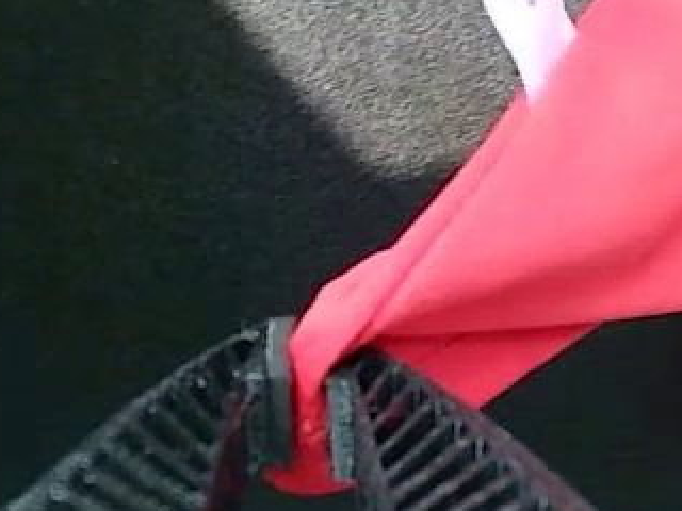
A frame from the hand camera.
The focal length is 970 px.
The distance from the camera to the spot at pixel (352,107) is 26.1 centimeters.
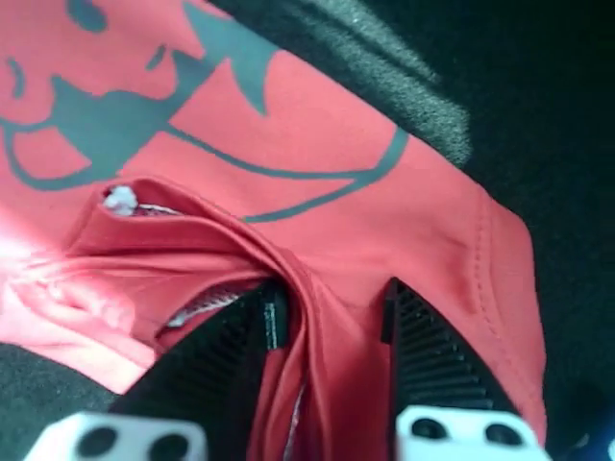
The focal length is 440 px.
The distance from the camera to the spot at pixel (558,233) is 15.7 centimeters.
